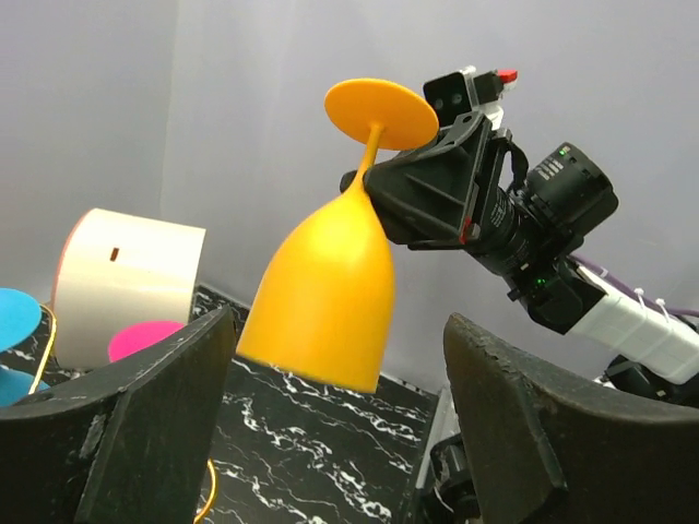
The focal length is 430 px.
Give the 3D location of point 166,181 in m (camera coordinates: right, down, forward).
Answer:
(-0.394, -0.188, 0.960)

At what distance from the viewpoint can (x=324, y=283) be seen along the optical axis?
0.715ft

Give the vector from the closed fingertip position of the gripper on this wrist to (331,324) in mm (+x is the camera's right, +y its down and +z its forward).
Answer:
(-3, 11, 64)

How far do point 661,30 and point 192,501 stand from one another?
70.3 centimetres

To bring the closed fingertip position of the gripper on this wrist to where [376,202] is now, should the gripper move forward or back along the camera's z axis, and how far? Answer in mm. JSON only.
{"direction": "forward", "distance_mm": 121}

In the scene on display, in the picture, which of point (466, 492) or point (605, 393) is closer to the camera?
point (605, 393)

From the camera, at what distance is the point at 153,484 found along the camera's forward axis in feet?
0.29

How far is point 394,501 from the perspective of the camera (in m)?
0.64

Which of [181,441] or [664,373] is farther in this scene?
[664,373]

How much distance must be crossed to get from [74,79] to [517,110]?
27.32 inches

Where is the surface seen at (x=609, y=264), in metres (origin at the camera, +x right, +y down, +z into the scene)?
(0.416, -0.001, 0.656)

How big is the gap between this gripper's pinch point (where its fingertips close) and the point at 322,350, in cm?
6.5

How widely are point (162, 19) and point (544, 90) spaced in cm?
66.6

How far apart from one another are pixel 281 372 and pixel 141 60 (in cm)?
62.8

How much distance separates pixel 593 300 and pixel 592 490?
0.38 metres

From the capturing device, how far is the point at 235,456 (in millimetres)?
627

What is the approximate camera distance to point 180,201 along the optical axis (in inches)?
37.94

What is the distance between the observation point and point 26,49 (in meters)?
0.60

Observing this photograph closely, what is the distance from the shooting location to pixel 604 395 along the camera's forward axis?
0.08 m

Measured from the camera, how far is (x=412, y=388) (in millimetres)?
855

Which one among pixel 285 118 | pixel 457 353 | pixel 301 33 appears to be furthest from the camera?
pixel 285 118

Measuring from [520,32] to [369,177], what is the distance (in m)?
0.48

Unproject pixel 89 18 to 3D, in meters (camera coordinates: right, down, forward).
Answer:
(-0.392, -0.384, 0.655)

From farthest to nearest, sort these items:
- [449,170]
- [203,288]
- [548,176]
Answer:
1. [203,288]
2. [548,176]
3. [449,170]

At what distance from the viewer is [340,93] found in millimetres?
253

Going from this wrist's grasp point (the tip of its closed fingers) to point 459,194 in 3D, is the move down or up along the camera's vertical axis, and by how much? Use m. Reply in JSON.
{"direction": "up", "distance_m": 0.068}

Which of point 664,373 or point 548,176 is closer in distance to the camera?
point 548,176
